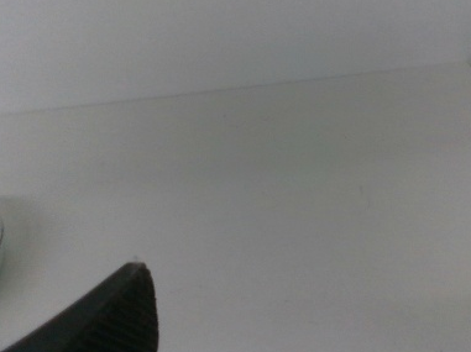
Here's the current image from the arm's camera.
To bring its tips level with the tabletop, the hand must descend 17.3 cm.
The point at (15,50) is 6.7 cm above the tabletop.
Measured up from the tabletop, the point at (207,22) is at 7.8 cm.
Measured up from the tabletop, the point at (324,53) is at 3.0 cm.
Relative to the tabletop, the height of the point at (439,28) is 4.6 cm.
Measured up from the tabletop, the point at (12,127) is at 0.0 cm.
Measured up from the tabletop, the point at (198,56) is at 4.0 cm.
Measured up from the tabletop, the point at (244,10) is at 8.8 cm.
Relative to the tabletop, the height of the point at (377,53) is 2.4 cm.
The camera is 26.2 cm above the tabletop.
